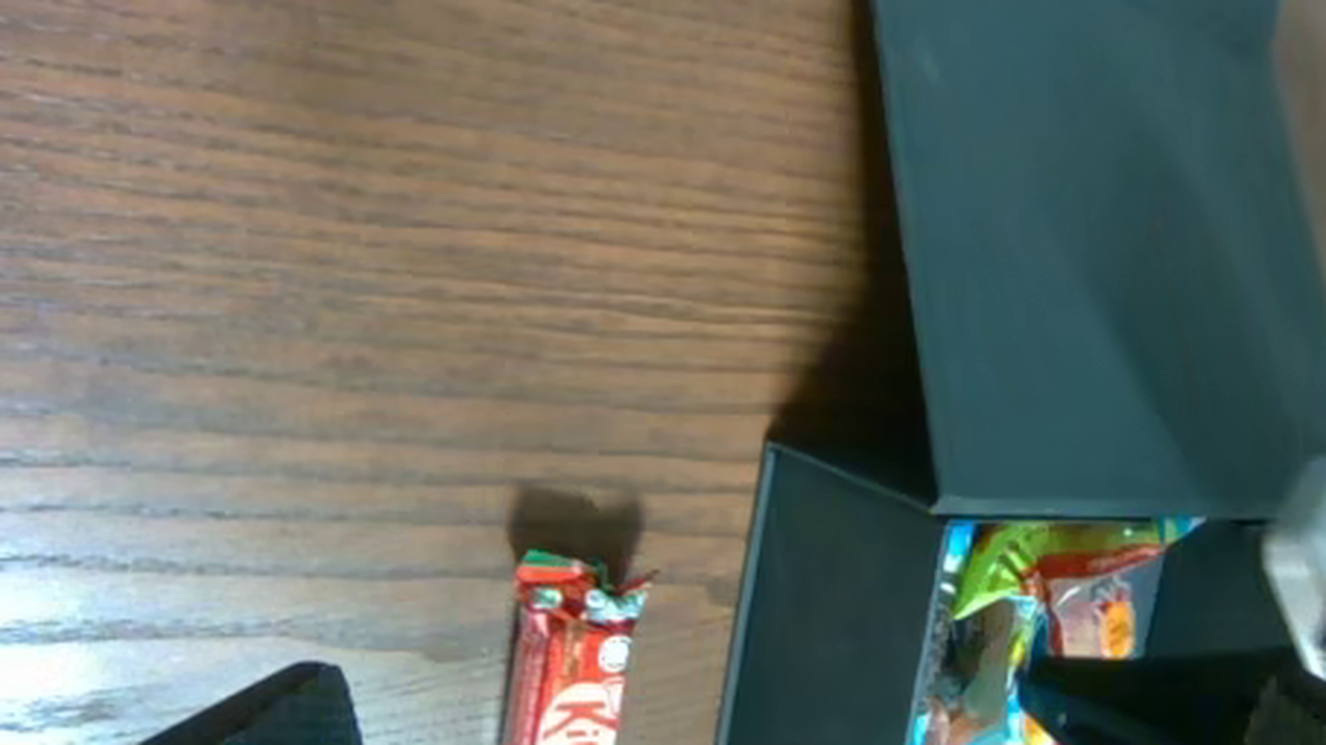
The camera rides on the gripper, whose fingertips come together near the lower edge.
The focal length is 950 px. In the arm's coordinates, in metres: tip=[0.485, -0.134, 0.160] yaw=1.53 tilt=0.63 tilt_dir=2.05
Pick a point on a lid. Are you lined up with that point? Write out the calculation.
Lid: at (1125, 325)
Where the gripper would land if lowered vertically: (432, 425)
Error right in the picture ≈ 0.178 m
Error up in the picture ≈ 0.022 m
Picture right, in the arm's axes = (cos(yaw), sin(yaw)) = (cos(1.53), sin(1.53)) = (0.041, 0.999)
Picture up, in the arm's axes = (-sin(yaw), cos(yaw)) = (-0.999, 0.041)
Move = error right * picture right + error up * picture up = 0.178 * (0.041, 0.999) + 0.022 * (-0.999, 0.041) = (-0.015, 0.179) m
New position = tip + move = (0.485, -0.134) + (-0.015, 0.179) = (0.470, 0.045) m
Distance to move = sqrt((-0.015)^2 + 0.179^2) = 0.180 m
Lined up (within 0.02 m)? 0.180 >= 0.02, so no
